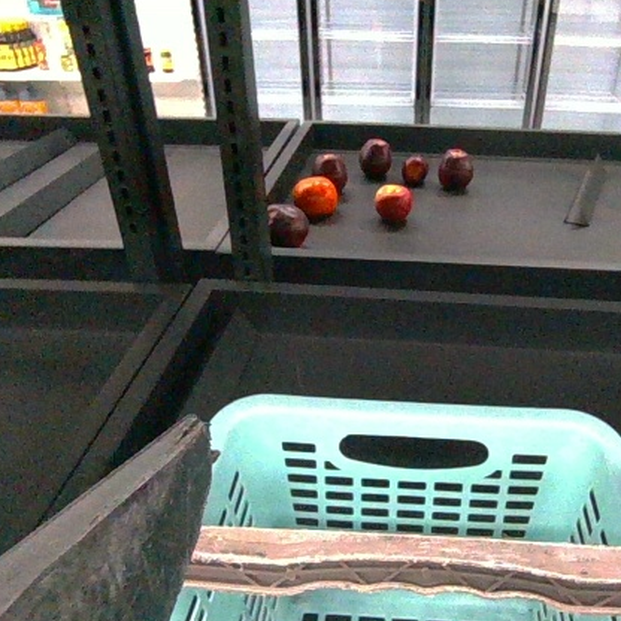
- Tell me how to nudge the arm so it's aiming right at the basket at (542, 475). (Unit: centimeters)
= right: 10.5 and down: 26.9
- is the handle at (273, 563) on the gripper's right side
Write 1 for yes and 0 for no.
= 0
- Along the line the hand is pointing, how far ahead of the fingertips does the handle at (273, 563) lie? (Unit: centimeters) Leave out the unit.
= 6.5
- how far forward must the claw go to be level with the basket at (542, 475)
(Unit: centimeters) Leave out the unit.
= 25.6
